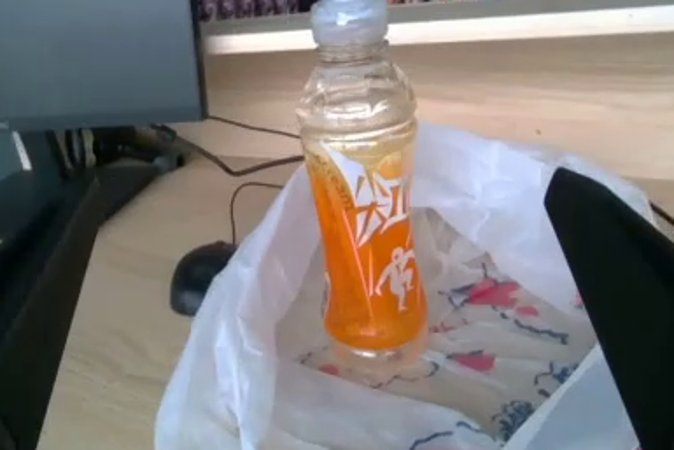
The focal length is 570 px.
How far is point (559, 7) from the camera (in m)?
0.46
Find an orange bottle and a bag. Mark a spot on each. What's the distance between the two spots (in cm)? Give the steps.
Orange bottle: at (356, 105), depth ≈ 30.4 cm
Bag: at (496, 424), depth ≈ 32.2 cm
Difference in the image plane ≈ 19.4 cm
Depth difference = 32.2 - 30.4 = 1.8 cm
Total distance = √(difference in the image plane² + depth difference²) = √(19.4² + 1.8²) = 19.5 cm
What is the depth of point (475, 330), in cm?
40.1
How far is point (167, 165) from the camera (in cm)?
77.6
